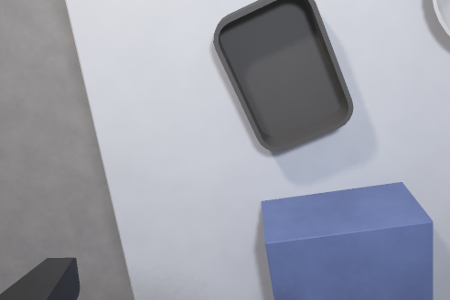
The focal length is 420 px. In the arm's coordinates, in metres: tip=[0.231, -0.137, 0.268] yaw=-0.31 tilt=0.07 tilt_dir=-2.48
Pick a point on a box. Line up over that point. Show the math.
Box: pixel (349, 245)
Going straight down, the gripper lands at: (246, 49)
Gap right in the picture ≈ 0.091 m
Gap up in the picture ≈ -0.163 m
Picture right, in the arm's axes = (cos(yaw), sin(yaw)) = (cos(-0.31), sin(-0.31)) = (0.952, -0.305)
Picture up, in the arm's axes = (-sin(yaw), cos(yaw)) = (0.305, 0.952)
Move = gap right * picture right + gap up * picture up = 0.091 * (0.952, -0.305) + (-0.163) * (0.305, 0.952) = (0.037, -0.183) m
Target = tip + move = (0.231, -0.137) + (0.037, -0.183) = (0.268, -0.320) m
Distance to move = sqrt(0.037^2 + (-0.183)^2) = 0.187 m
Lined up to begin with (within 0.02 m)? 0.187 >= 0.02, so no
